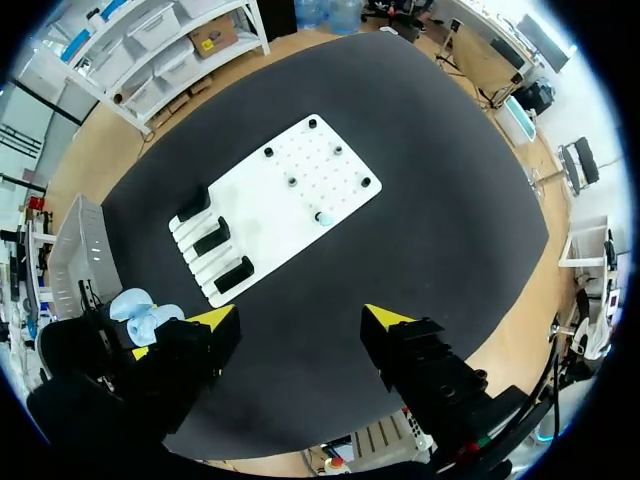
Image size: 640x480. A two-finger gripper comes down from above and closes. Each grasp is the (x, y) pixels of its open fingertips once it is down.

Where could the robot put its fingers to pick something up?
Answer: [[231, 261], [248, 288]]

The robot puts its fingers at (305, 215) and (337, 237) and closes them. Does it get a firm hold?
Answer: Yes

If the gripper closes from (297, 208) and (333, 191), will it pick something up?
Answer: No

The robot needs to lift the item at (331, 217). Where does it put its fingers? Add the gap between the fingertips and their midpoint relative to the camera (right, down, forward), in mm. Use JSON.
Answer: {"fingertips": [[309, 219], [341, 224]], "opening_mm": 41, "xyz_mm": [23, -15, 268]}

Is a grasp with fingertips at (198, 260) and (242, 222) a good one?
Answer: Yes

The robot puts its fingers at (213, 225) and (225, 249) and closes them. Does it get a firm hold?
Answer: Yes

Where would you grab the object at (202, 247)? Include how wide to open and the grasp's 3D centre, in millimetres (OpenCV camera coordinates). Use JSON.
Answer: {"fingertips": [[210, 226], [224, 251]], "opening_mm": 42, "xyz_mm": [-124, 8, 274]}

